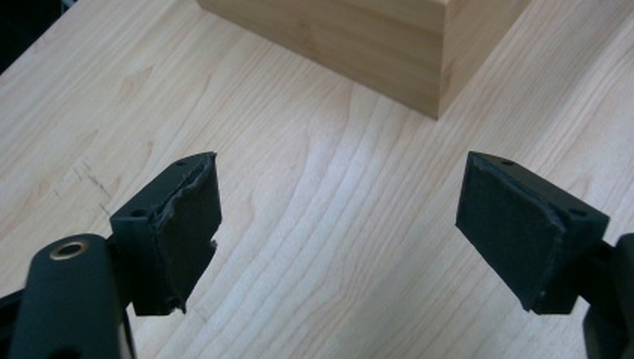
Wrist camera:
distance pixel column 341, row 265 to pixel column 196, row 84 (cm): 17.3
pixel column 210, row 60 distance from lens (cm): 24.8
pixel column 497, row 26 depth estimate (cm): 16.5
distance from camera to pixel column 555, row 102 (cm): 16.0
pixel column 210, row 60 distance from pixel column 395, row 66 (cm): 15.4
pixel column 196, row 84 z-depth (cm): 24.2
